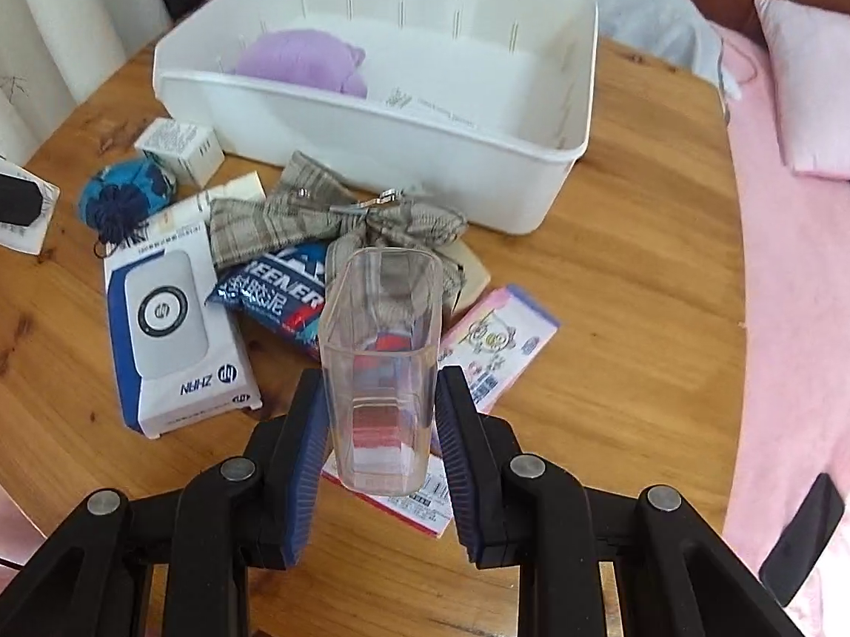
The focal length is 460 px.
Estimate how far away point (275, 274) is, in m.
0.24
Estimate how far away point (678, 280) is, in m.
0.28
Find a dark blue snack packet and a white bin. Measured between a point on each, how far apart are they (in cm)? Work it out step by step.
Dark blue snack packet: pixel (276, 289), depth ~ 23.7 cm
White bin: pixel (494, 49), depth ~ 41.0 cm
Difference in the image plane ~ 28.0 cm
Depth difference = 41.0 - 23.7 = 17.3 cm
Total distance = sqrt(difference in the image plane**2 + depth difference**2) = sqrt(28.0**2 + 17.3**2) = 32.9 cm
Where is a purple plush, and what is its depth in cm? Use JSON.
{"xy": [309, 59], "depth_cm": 31.7}
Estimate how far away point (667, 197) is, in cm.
31.7
